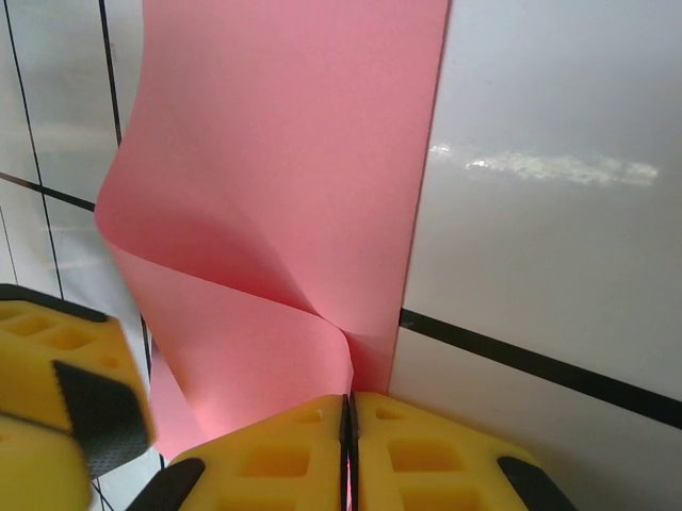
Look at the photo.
(1) Depth-wise, which is further back, point (546,448) or point (208,60)?
Solution: point (208,60)
(2) From where this photo was taken, how far away is point (133,405)?
Solution: 91 millimetres
(3) What's the depth of point (90,109) in this frame?
Solution: 155 millimetres
(4) Which would the camera see as farther away: point (247,29) or point (421,460)?
Solution: point (247,29)
(5) Roughly how far is point (466,374) from point (133,405) in the actual scene?
Solution: 70 millimetres
